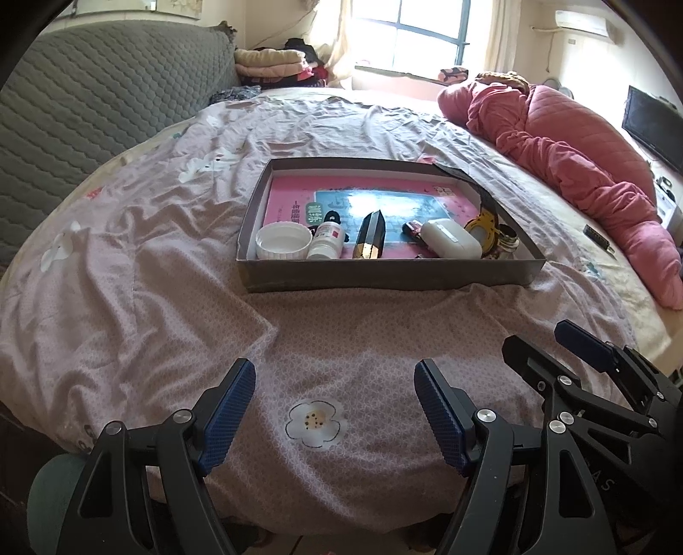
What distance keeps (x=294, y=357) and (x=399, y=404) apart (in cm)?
7.5

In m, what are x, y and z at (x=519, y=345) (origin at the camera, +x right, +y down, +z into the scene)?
(0.099, 0.028, 0.116)

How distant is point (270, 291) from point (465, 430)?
0.571 feet

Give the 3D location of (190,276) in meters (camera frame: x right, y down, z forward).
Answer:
(-0.124, -0.014, 0.199)

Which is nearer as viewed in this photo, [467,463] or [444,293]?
[467,463]

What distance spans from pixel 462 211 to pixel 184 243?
0.347 m

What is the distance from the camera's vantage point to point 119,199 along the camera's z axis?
0.295 metres

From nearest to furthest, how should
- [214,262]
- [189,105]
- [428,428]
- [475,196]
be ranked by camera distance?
[428,428]
[214,262]
[475,196]
[189,105]

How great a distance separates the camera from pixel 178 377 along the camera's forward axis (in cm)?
14.9

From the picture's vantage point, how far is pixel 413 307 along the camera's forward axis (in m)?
0.209

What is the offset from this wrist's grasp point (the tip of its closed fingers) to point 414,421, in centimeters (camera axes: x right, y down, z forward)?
(4.8, 4.5, 1.4)

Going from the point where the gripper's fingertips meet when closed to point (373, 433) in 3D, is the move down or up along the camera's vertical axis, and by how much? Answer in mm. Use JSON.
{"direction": "down", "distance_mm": 49}

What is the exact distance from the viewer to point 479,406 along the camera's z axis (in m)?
0.147

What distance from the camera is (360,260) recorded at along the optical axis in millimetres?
191

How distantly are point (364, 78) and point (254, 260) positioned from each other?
116.56 inches

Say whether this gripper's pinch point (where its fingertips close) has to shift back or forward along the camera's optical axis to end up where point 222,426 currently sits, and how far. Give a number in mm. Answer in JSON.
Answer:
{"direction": "back", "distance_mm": 56}

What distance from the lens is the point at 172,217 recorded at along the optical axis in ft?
0.908

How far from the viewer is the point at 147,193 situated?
1.021ft

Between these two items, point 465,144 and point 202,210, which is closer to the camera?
point 202,210

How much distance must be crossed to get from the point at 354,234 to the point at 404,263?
0.081m

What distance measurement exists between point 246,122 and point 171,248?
55.0 cm

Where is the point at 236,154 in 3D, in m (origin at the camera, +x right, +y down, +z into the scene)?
(-0.192, -0.265, 0.429)

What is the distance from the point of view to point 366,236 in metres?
0.224

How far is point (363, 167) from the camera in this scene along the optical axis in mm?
354

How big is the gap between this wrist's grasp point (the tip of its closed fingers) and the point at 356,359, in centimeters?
4.6

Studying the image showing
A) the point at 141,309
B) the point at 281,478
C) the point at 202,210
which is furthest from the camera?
the point at 202,210

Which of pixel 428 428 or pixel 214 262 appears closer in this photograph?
pixel 428 428
